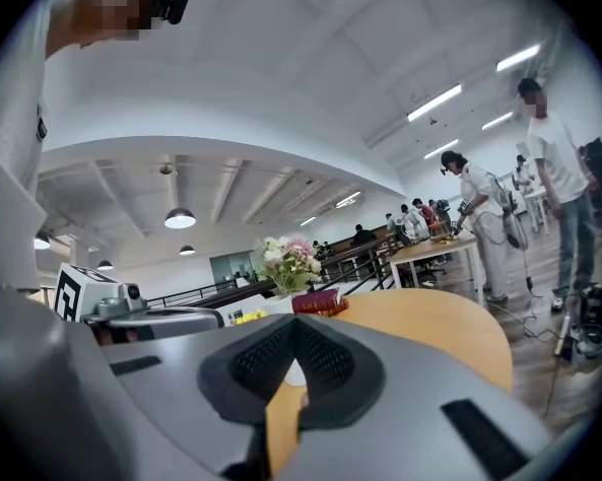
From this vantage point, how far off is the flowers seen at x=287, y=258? 34.8 centimetres
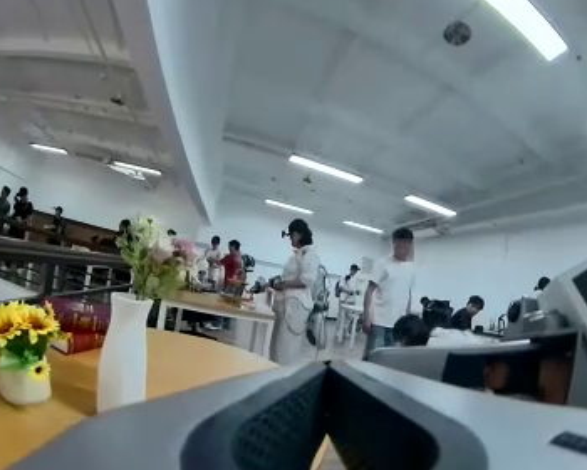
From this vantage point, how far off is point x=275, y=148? 443.1 centimetres
